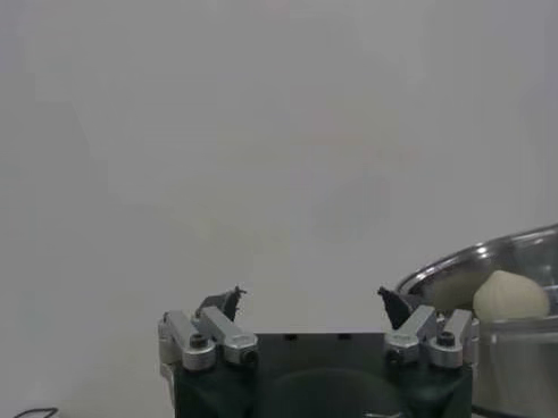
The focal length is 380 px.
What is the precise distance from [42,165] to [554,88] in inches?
33.86

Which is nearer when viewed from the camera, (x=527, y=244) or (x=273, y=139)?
(x=527, y=244)

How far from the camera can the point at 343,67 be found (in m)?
0.613

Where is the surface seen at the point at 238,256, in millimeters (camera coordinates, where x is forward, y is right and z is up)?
(616, -67, -77)

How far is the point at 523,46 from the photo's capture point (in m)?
0.622

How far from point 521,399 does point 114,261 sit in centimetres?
56.6

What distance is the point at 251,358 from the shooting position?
6.29 inches

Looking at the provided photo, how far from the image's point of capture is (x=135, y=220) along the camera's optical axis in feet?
1.993

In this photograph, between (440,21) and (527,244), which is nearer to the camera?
(527,244)

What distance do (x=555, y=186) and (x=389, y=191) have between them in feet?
0.973

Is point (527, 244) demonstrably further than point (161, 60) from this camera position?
No

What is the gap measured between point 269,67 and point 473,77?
343mm

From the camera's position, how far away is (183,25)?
60.3 cm

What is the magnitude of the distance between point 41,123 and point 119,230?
205 millimetres

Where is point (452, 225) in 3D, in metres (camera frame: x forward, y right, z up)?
(0.621, 0.294, -0.028)

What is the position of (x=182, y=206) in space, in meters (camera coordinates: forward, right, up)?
(0.610, -0.156, 0.004)

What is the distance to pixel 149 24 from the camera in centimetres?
60.0

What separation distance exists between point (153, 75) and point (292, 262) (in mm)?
375

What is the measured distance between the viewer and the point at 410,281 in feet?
1.375

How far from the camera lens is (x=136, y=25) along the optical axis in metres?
0.598

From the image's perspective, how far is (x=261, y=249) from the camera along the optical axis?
24.27 inches
